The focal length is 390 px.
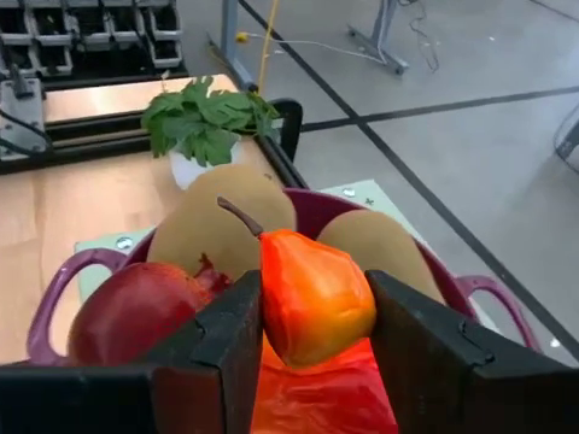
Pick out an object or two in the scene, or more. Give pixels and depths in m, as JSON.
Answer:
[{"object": "bowl", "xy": [45, 316], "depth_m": 0.127}, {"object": "orange fruit", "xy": [309, 289], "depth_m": 0.093}]

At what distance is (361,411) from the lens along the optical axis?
0.112 metres

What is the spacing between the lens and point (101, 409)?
0.114ft

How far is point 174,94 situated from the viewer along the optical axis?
16.66 inches

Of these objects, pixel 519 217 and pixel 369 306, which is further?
pixel 519 217

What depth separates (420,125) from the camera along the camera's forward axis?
2349mm

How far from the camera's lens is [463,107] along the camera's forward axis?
257.7cm

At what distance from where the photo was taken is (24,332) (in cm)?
34.4

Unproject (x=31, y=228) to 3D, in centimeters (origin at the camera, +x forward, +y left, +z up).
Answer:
(42.0, 28.7, -1.3)

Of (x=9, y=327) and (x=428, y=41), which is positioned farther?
(x=428, y=41)

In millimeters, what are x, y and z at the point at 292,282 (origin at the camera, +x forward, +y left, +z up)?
(95, -1, -16)

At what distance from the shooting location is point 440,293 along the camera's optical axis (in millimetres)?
178

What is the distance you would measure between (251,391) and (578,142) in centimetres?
281.5

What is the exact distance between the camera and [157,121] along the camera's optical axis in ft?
1.331

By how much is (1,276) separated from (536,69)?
3.813 m

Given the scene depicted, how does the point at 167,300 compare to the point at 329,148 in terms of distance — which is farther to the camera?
the point at 329,148

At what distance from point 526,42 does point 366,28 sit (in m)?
1.519

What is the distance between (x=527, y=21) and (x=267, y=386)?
16.369 feet
